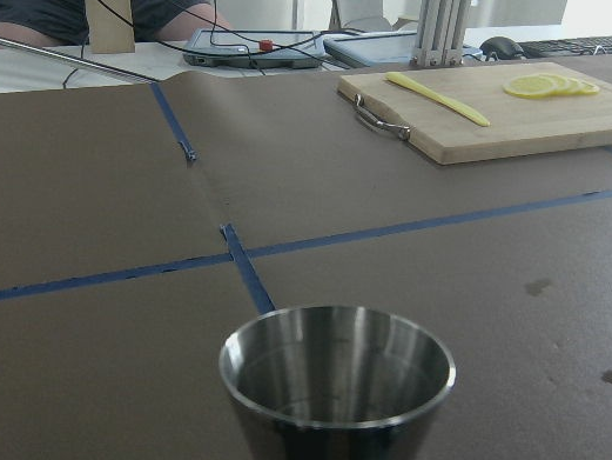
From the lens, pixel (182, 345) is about 11 inches away.
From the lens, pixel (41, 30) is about 51 inches away.
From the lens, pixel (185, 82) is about 26 inches away.
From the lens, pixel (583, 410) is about 10 inches away.
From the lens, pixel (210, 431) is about 9 inches away.
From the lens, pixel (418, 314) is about 12 inches away.
